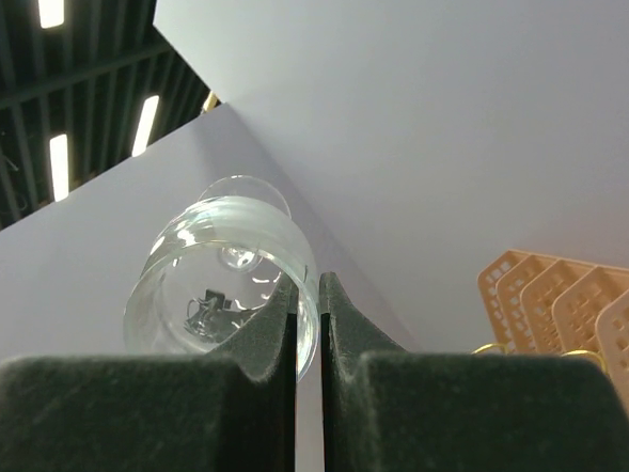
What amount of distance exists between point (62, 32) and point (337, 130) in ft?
5.851

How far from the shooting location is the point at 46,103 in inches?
87.41

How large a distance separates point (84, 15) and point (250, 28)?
1539mm

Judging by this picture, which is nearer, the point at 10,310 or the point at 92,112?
the point at 10,310

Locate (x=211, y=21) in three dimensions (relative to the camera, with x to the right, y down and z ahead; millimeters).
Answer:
(-234, -488, 946)

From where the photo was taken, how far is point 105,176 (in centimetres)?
90.1

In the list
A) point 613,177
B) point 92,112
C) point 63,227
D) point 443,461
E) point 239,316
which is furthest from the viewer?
point 92,112

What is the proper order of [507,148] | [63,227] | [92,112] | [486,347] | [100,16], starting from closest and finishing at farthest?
[507,148], [486,347], [63,227], [100,16], [92,112]

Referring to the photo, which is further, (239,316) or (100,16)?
(100,16)

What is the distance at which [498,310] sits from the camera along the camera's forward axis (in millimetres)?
768

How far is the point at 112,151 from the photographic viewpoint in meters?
3.122

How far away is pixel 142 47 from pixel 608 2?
2471mm

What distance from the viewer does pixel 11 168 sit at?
2503mm

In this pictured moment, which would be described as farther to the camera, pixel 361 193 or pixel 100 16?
pixel 100 16

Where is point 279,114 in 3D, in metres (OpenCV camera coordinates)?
(-0.082, -0.283, 0.977)

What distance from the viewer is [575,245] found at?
68.2cm

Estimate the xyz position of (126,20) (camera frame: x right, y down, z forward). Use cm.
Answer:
(-97.7, -111.9, 215.1)

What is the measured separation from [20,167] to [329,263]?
7.982ft

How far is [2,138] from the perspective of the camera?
7.436 ft

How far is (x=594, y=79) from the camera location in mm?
536

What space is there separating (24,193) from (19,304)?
2.526 metres

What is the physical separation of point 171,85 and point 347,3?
265.1 cm

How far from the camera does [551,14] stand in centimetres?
52.6
